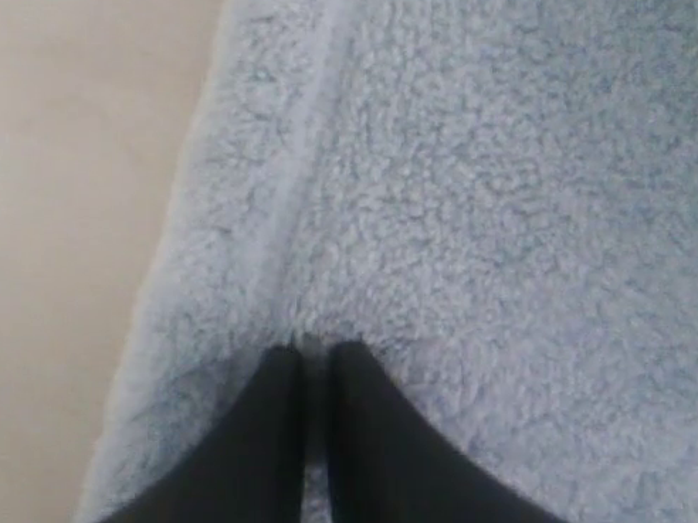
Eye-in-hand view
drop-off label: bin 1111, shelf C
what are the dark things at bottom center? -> The gripper's fingertips
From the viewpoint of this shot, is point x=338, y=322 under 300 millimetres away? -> Yes
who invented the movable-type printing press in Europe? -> Johannes Gutenberg developed it in Mainz around the middle of the 15th century.
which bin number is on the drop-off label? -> Bin 1111
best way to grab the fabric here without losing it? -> Pinch a fold near the edge and lift slowly so it doesn't slip out.
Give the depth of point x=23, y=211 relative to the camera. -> 112 millimetres
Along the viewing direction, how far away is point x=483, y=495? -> 72 millimetres
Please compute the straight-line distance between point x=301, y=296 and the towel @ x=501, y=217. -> 37 millimetres
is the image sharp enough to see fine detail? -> Not really, it's soft and a bit blurry, though the coarse texture still shows.
